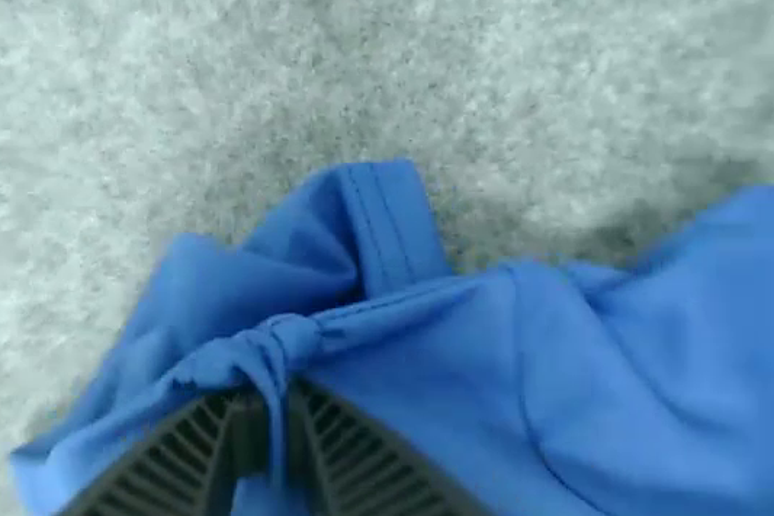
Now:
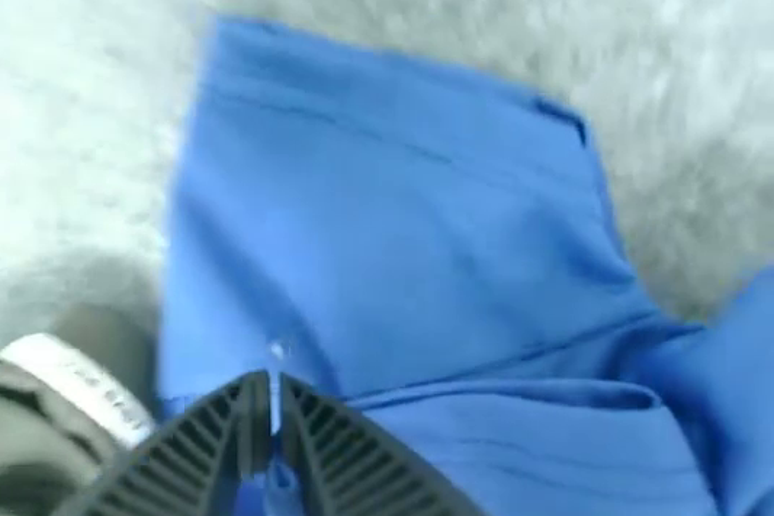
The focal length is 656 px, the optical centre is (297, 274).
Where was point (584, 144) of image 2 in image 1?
moved
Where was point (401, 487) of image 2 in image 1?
on the gripper
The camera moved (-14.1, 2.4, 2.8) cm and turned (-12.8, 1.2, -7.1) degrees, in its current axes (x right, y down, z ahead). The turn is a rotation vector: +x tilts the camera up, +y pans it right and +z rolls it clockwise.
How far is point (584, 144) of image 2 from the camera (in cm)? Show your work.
Same point in image 1: it moved, so can't triangulate
Depth by eye ≈ 16.6 cm
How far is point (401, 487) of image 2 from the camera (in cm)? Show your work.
Same point in image 1: it moves with the camera, so can't triangulate
Depth by eye ≈ 9.4 cm
